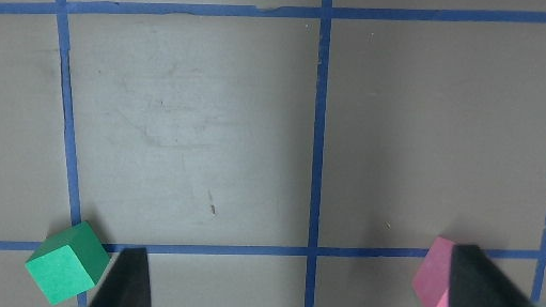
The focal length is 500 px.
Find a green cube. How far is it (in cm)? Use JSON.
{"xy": [66, 262], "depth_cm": 45.8}
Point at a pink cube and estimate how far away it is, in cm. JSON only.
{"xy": [437, 280], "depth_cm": 48.3}
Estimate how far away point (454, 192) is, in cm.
49.9
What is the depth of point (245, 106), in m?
0.475
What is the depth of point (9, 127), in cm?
47.8
